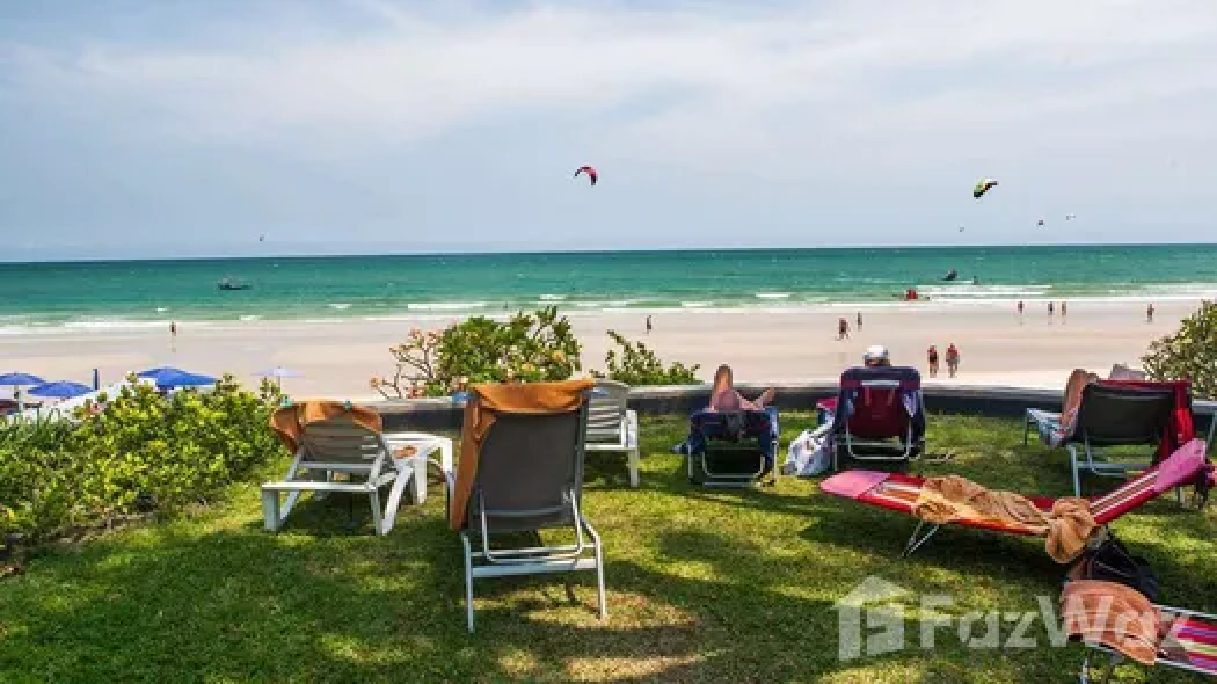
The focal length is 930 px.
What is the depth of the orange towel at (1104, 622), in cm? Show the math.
Opposite edges: (1060, 597), (1159, 634)
True size ≈ 36.2 cm
Apparent size = √((1159 - 1060)² + (634 - 597)²) = 106 px
Distance = focal length · true size / apparent size = 930 · 36.2 / 106 = 317.6 cm
